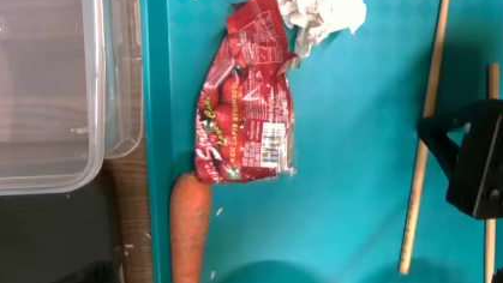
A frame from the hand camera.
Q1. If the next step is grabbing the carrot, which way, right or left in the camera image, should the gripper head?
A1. left

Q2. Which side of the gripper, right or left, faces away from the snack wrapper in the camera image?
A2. right

